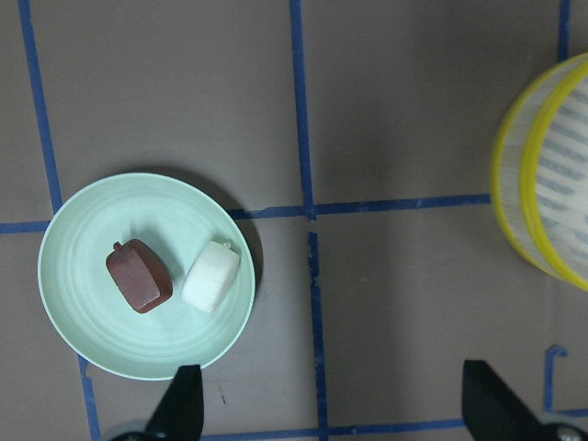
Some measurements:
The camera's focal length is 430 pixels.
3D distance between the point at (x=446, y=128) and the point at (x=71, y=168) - 35.8 cm
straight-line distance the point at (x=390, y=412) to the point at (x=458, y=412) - 7.3 cm
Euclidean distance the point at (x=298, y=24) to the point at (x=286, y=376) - 34.6 cm
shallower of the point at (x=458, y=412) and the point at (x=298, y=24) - The point at (x=298, y=24)
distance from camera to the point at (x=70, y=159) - 40.2 cm
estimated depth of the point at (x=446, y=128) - 40.3 cm
